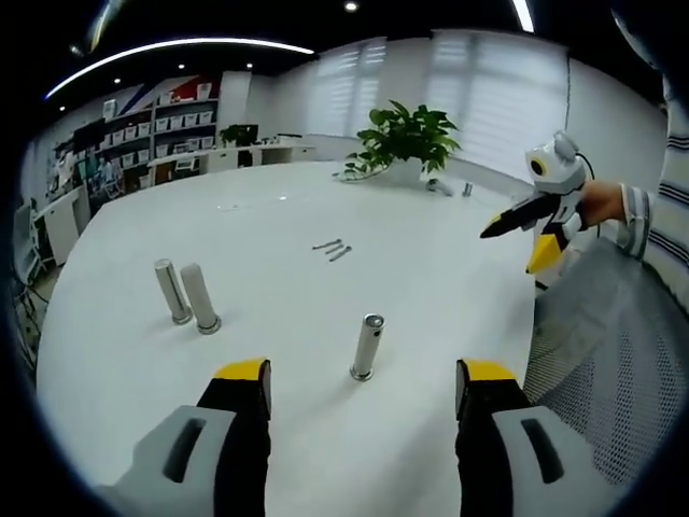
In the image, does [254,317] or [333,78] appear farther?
[333,78]

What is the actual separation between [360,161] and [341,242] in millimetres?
569

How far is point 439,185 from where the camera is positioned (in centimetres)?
89.7

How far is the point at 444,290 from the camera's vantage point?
28.8 centimetres

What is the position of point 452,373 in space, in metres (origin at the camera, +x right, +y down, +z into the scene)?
(0.083, 0.098, 0.176)

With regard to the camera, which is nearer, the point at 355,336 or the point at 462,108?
the point at 355,336

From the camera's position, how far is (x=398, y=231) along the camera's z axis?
1.455 ft

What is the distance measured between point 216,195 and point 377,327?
60.8 cm

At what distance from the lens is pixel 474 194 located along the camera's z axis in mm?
1122

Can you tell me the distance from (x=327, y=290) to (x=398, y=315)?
84 mm

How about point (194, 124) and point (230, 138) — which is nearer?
point (230, 138)

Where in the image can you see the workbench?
(431, 280)

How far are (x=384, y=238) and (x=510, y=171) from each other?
2252 mm

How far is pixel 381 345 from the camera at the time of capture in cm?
19.9

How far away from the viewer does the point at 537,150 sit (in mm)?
193

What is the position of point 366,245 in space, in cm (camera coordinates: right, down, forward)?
(1.0, -3.0, 36.9)

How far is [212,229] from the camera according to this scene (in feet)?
1.131

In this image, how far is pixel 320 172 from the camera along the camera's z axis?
91.8cm

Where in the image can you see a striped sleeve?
[646,215]
